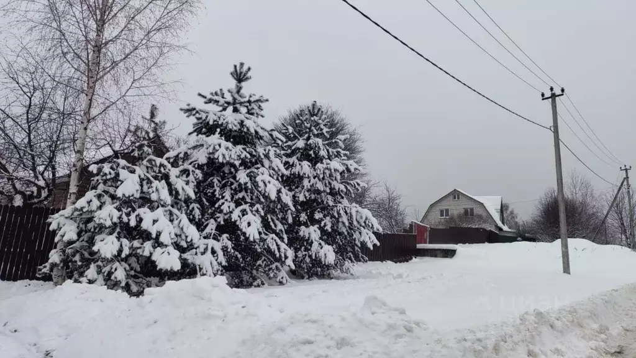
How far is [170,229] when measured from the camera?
23.1 ft

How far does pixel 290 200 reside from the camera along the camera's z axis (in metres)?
9.99

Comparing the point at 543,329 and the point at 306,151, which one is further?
the point at 306,151

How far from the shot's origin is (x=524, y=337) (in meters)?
4.90

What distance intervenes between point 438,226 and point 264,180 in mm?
45706

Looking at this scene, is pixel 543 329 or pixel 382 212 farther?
pixel 382 212

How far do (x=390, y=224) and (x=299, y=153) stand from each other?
978 inches

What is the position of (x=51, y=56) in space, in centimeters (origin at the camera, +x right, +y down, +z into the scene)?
(-594, -272, 823)

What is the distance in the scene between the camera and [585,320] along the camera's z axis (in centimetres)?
658

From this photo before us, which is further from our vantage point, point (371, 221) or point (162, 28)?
point (371, 221)

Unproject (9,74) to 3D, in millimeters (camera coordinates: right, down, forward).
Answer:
(-6878, -2316, 8234)

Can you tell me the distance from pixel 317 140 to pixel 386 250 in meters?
9.34

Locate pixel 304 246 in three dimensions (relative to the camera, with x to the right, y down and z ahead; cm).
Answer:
(-41, 198, 1084)

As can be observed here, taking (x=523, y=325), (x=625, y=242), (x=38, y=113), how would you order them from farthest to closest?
(x=625, y=242) → (x=38, y=113) → (x=523, y=325)

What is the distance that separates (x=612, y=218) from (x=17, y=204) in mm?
49238

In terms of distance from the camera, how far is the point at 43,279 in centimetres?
772

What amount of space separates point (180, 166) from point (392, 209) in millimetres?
33023

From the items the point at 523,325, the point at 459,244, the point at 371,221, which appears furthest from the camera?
the point at 459,244

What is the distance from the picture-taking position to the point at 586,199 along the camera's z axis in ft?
145

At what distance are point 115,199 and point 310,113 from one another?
21.3 ft

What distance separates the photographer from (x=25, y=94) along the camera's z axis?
8648mm

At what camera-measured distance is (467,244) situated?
30.2 metres

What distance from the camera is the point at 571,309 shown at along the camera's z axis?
6816mm
